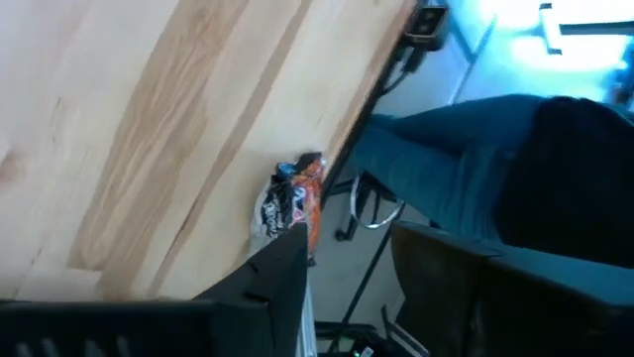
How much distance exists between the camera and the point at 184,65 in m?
0.26

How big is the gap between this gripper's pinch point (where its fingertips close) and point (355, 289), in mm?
1878

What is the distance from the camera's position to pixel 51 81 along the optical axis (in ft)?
0.69

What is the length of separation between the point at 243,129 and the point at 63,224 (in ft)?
0.54

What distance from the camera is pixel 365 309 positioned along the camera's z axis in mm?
2024

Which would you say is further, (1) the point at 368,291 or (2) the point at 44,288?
(1) the point at 368,291

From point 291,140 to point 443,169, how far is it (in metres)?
0.49

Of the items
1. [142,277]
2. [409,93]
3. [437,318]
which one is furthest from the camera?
[409,93]

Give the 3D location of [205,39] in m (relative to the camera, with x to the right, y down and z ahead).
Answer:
(-0.096, -0.120, 0.267)

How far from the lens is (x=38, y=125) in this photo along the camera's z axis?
8.38 inches

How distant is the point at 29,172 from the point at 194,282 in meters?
0.18

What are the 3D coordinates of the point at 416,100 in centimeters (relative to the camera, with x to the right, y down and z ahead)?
(50.8, -42.8, 168.6)

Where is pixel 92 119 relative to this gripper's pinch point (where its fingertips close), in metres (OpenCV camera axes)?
(-0.176, -0.065, 0.123)

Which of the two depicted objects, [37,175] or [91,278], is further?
[91,278]

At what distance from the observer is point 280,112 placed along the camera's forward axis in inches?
13.44

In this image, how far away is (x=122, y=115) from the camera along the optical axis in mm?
244

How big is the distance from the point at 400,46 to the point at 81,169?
0.38 m

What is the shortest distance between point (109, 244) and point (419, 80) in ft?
5.43

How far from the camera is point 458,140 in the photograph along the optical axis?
0.74 m

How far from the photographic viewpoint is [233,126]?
1.016 feet

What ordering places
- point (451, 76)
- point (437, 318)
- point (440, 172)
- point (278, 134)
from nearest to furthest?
point (437, 318)
point (278, 134)
point (440, 172)
point (451, 76)

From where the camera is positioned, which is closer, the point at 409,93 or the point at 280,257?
the point at 280,257

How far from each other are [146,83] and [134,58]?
0.02 m

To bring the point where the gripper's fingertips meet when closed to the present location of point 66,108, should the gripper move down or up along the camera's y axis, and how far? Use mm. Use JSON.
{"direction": "up", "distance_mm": 70}

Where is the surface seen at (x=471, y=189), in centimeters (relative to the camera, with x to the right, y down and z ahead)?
(31.6, 1.7, 66.9)

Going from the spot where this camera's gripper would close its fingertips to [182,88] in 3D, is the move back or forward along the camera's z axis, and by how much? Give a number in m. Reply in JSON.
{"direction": "forward", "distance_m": 0.158}

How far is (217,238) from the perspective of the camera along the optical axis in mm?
337
